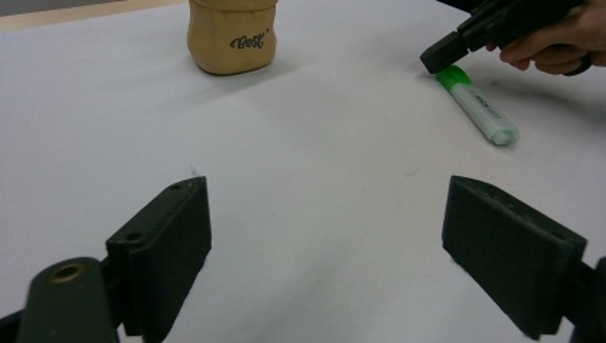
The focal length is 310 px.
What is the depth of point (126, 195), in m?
0.188
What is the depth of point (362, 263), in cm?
17.6
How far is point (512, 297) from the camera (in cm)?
7.5
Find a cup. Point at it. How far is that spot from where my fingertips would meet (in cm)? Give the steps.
Where the fingertips would meet: at (329, 192), depth ≈ 11.4 cm
Cup: at (233, 36), depth ≈ 26.6 cm
Ahead = object depth - fingertip depth = 26.6 - 11.4 = 15.2 cm
Right of the fingertips ≈ -6.9 cm
Down from the fingertips ≈ -12.4 cm
Distance = √(ahead² + right² + down²) = √(15.2² + (-6.9)² + (-12.4)²) = 20.8 cm
